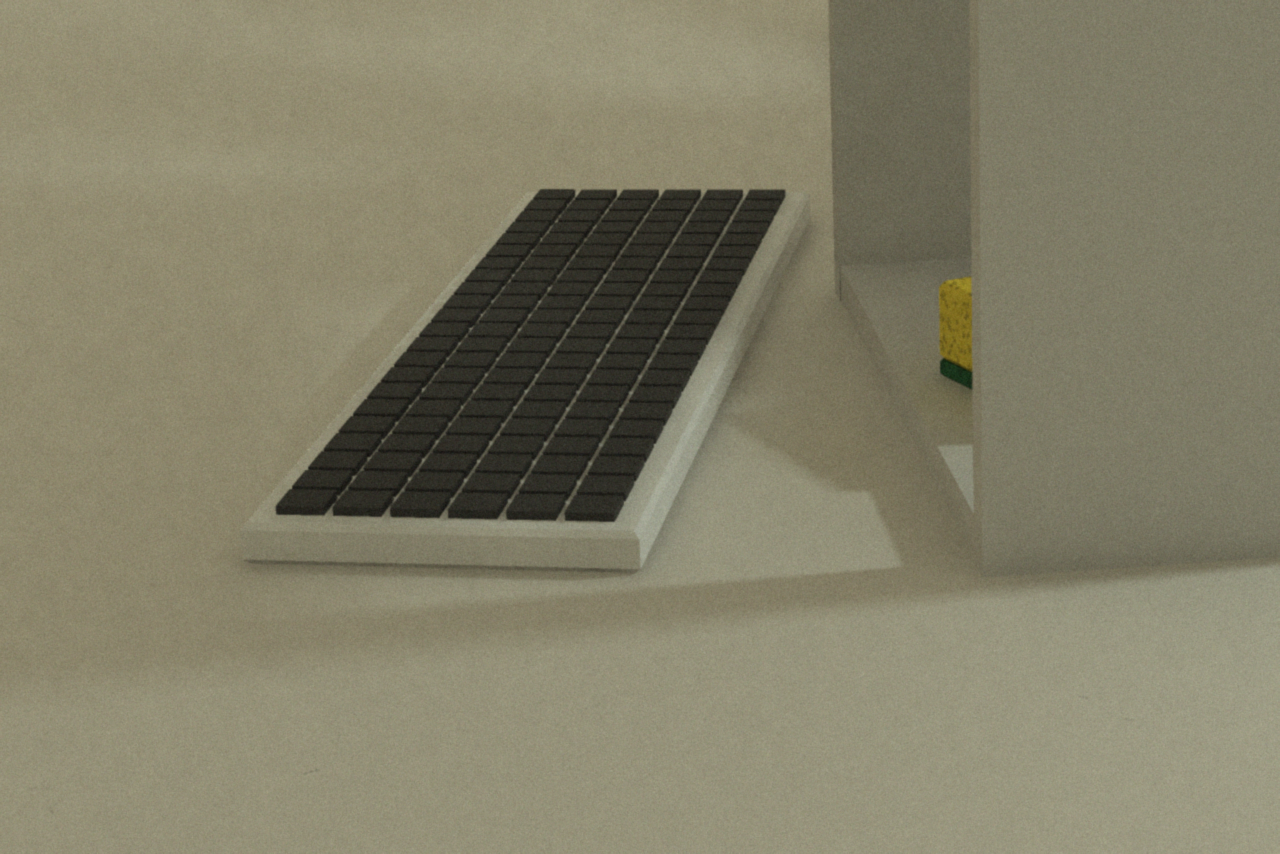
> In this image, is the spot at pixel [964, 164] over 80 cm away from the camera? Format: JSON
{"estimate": true}
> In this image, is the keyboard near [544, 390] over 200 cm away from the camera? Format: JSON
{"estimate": false}
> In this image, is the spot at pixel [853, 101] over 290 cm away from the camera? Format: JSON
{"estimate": false}
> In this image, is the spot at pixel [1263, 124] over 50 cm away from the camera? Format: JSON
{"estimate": true}
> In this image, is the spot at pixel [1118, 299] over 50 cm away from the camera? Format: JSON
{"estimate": true}
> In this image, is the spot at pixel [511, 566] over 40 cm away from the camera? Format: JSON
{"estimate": true}
